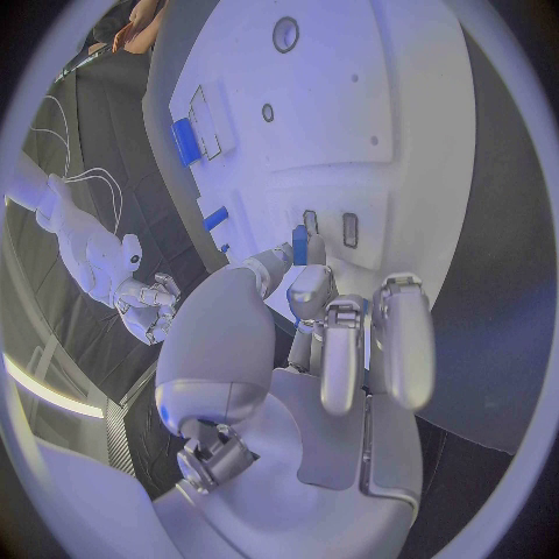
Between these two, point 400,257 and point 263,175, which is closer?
point 400,257

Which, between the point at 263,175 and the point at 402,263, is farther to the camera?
the point at 263,175

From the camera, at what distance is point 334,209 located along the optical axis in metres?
0.112

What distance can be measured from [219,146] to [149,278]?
1.095 meters

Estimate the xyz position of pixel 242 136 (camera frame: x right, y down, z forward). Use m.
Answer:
(-0.041, -0.121, 0.135)

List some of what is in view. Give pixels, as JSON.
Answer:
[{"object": "small blue peg", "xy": [299, 245]}]

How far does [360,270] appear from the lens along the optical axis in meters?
0.135

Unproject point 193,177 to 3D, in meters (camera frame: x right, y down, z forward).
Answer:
(-0.182, -0.173, 0.269)

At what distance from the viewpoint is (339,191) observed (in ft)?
0.336

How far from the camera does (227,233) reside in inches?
10.34

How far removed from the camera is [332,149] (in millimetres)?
87

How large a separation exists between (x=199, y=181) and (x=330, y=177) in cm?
26.4

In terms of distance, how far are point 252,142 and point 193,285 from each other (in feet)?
4.113

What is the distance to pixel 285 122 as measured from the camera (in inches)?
3.75

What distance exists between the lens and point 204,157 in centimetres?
20.5

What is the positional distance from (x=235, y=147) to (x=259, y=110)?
0.060 meters

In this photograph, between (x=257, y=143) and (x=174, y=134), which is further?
(x=174, y=134)

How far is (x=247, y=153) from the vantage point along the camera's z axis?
0.145 meters
